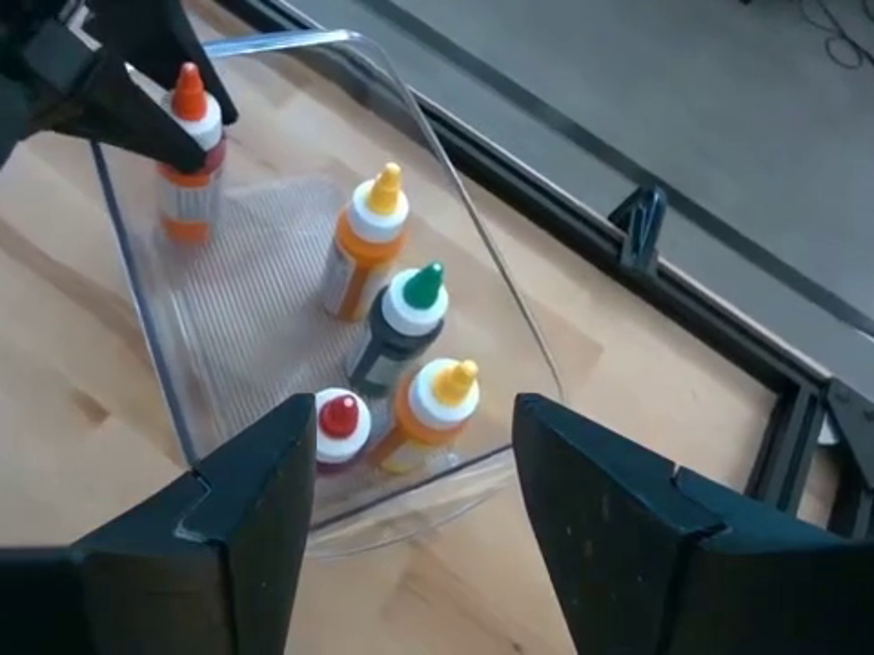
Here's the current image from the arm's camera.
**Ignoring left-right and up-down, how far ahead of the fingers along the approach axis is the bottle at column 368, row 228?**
183 millimeters

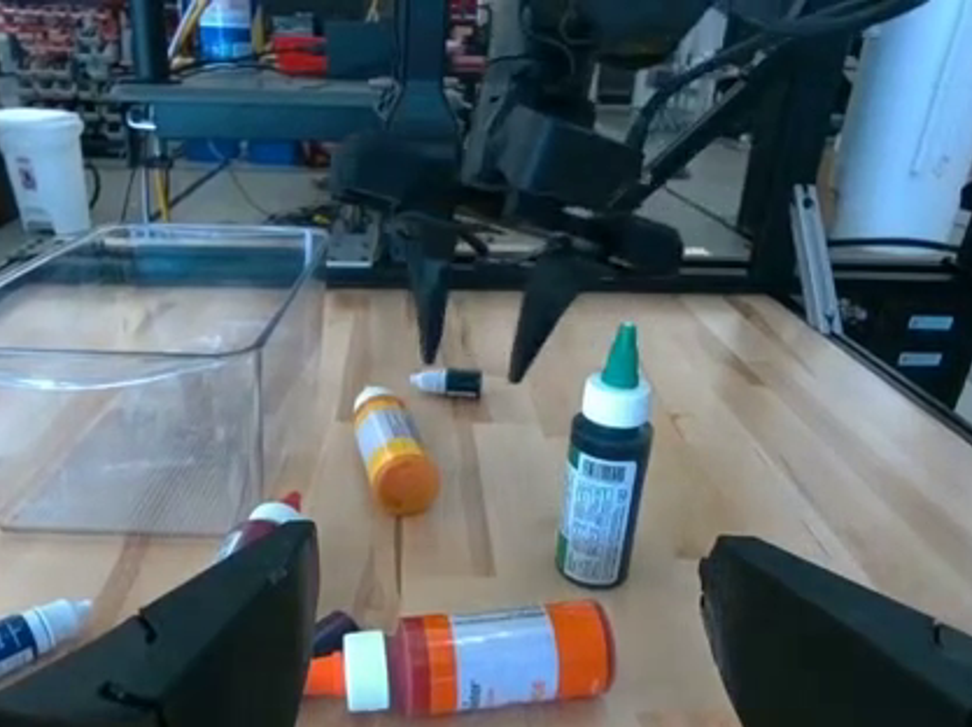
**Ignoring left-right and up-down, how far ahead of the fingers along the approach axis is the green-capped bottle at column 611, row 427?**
207 millimeters

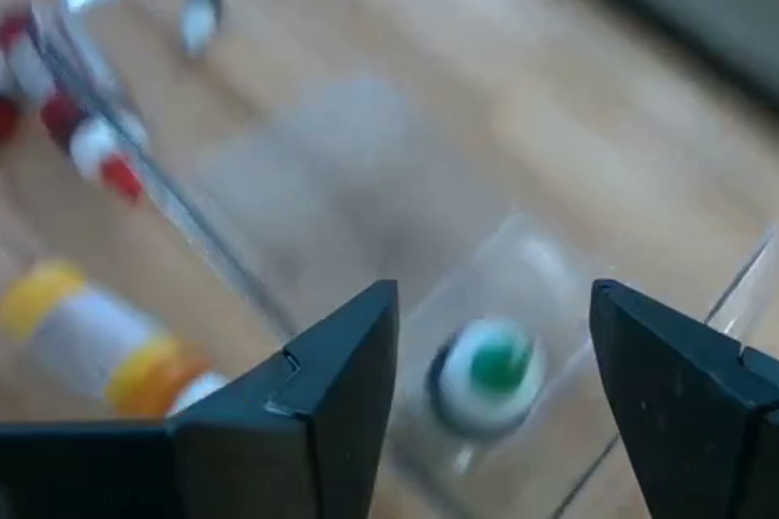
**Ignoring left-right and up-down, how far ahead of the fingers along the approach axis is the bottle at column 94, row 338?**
79 millimeters

